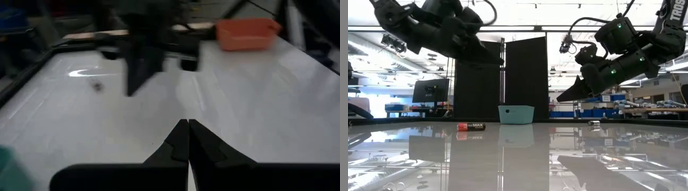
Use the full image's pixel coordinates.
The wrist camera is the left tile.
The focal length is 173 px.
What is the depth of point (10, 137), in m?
0.294
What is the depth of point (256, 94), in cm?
34.6
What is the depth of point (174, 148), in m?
0.067
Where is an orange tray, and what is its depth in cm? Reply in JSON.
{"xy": [245, 32], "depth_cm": 53.0}
